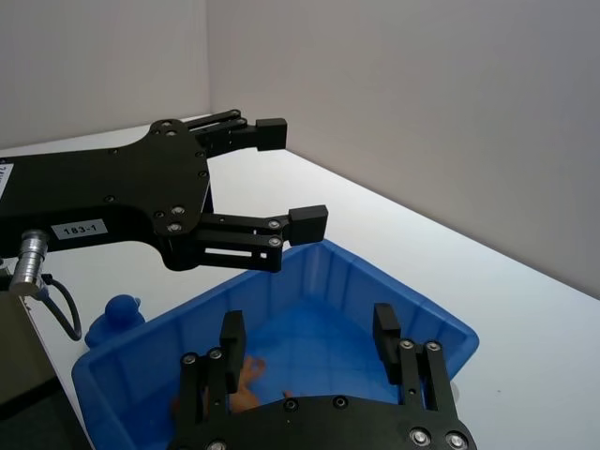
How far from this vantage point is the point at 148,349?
0.890 ft

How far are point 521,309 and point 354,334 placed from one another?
0.207 metres

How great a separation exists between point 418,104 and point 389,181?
13.4 centimetres

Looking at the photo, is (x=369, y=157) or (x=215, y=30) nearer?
(x=369, y=157)

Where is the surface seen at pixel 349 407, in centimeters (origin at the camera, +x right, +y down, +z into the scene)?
(1.5, 5.5, 11.1)

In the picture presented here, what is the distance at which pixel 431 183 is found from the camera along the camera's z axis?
0.564 metres

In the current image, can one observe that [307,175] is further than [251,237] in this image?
Yes

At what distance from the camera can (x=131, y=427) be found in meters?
0.272

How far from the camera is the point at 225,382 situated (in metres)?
0.139

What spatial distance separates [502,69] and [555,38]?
0.190 ft

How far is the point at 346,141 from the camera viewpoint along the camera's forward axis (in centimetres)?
65.1

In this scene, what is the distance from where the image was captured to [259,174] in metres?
0.652

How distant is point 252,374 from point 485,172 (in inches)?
15.85

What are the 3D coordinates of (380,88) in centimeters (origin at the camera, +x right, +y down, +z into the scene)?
(12.7, -21.2, 57.0)

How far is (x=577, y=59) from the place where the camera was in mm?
393

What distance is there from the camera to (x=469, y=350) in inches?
10.86

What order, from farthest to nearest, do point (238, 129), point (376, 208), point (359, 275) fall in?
point (376, 208) > point (359, 275) > point (238, 129)

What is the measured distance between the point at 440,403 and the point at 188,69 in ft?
2.807

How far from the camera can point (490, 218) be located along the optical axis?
518 mm

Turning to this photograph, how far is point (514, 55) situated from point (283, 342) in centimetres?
42.0

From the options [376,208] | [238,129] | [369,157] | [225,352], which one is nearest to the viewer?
[225,352]

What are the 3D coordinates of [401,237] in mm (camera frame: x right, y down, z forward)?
(146, 17, 523)

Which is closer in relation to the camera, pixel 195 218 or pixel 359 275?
pixel 195 218
